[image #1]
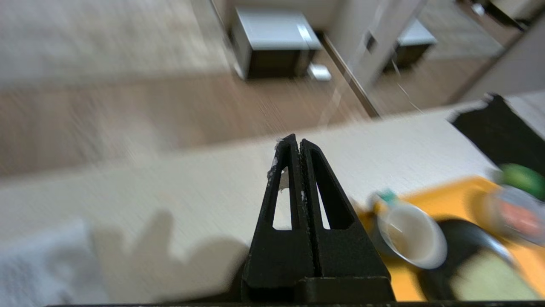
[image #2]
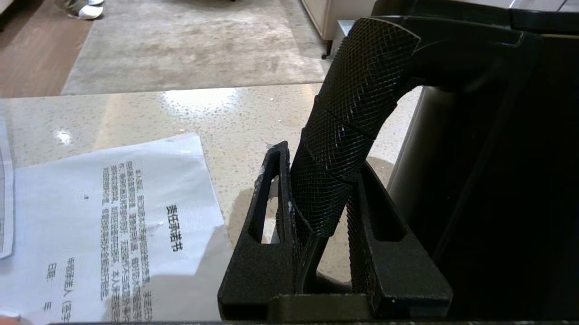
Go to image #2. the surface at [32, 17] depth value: 191.9 cm
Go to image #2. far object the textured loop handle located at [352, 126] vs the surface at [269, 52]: the surface at [269, 52]
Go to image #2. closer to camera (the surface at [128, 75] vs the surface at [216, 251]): the surface at [216, 251]
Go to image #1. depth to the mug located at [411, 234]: 42.8 cm
